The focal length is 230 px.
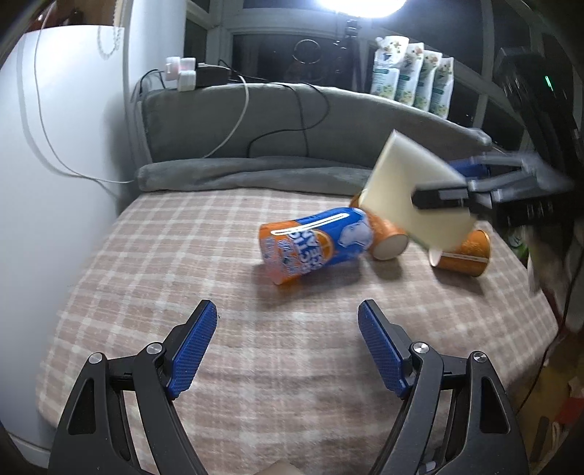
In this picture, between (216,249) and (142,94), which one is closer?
(216,249)

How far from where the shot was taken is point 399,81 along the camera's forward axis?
44.8 centimetres

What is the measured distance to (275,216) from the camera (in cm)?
34.4

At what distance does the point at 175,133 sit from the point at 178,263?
0.291 m

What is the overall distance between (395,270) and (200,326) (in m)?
0.253

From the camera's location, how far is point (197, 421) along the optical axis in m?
0.122

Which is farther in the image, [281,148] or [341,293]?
[281,148]

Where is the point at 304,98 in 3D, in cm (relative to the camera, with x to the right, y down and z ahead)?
(3.0, -26.0, 34.3)

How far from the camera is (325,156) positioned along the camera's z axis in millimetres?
416

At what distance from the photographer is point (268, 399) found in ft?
0.480

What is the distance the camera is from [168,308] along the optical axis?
0.202m

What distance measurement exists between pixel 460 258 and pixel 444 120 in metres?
0.329

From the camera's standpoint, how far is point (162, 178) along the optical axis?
1.215 feet

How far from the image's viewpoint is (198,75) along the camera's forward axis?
1.004ft

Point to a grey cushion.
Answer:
[256,172]

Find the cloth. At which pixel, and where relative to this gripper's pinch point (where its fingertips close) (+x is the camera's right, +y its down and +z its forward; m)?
(183, 263), offset (-0.128, -0.010, 0.122)

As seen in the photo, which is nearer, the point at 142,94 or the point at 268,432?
the point at 268,432

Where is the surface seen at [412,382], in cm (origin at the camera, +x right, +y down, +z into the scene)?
(4.3, 4.7, 5.7)

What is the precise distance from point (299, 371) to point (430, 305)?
17.3cm
